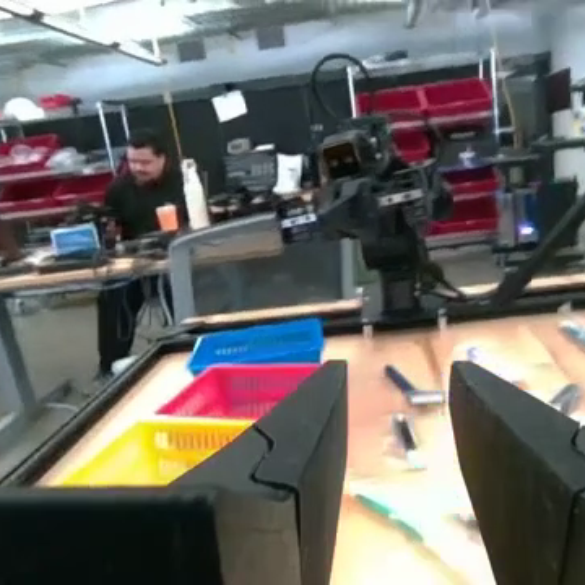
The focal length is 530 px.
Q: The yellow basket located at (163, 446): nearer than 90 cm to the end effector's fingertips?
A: yes
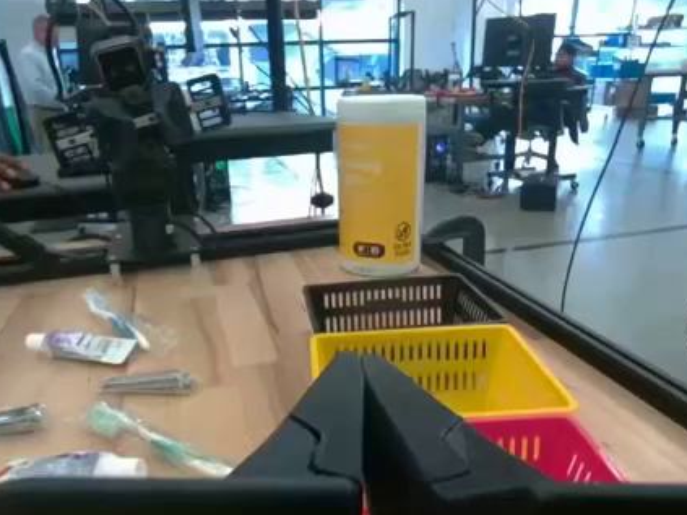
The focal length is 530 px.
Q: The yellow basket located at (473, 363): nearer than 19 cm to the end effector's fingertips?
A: no
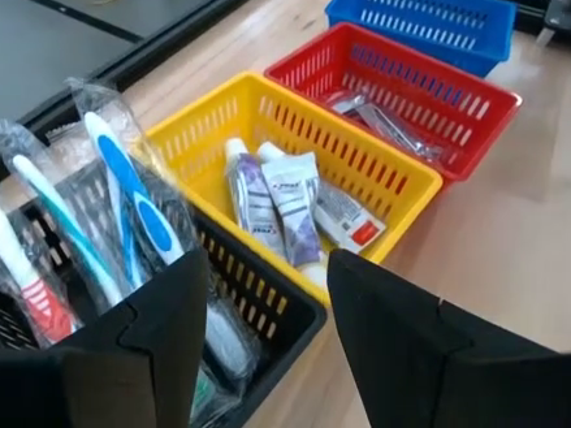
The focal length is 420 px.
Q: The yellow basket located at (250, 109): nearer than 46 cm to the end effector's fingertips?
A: yes
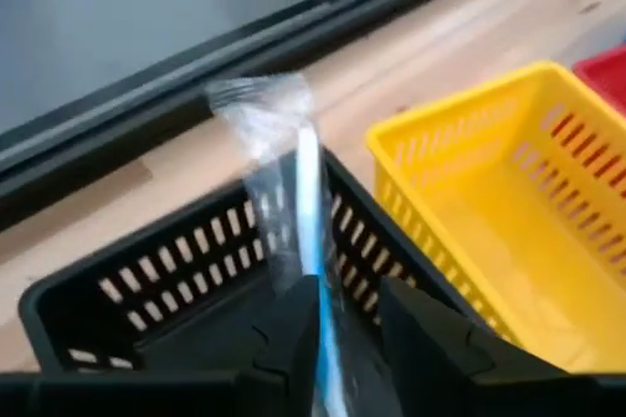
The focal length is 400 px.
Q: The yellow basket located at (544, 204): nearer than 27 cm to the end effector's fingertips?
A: yes
